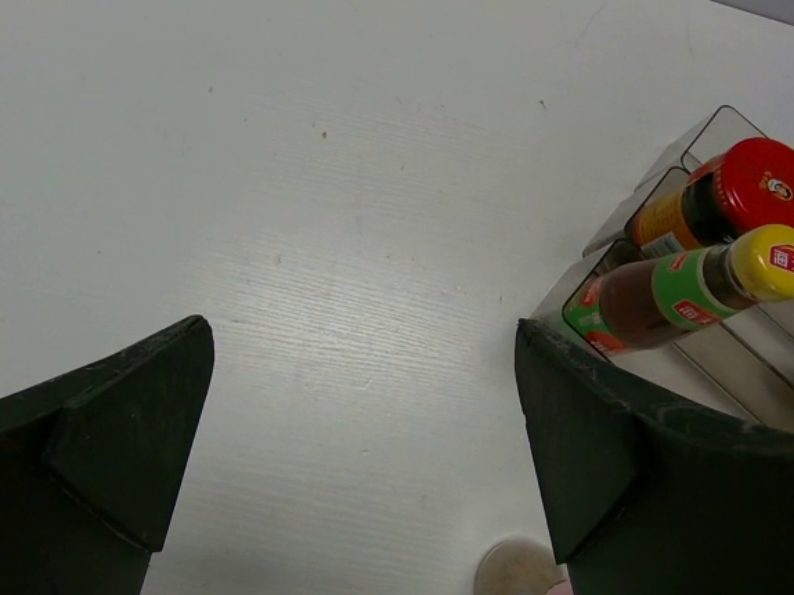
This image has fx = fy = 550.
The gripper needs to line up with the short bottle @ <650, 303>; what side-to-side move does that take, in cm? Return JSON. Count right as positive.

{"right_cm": 14.7}

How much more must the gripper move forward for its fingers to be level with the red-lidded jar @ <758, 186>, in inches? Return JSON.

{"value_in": 5.8}

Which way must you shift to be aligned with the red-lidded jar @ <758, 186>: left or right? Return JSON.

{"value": "right"}

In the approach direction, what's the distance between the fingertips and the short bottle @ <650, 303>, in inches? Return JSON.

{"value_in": 3.4}

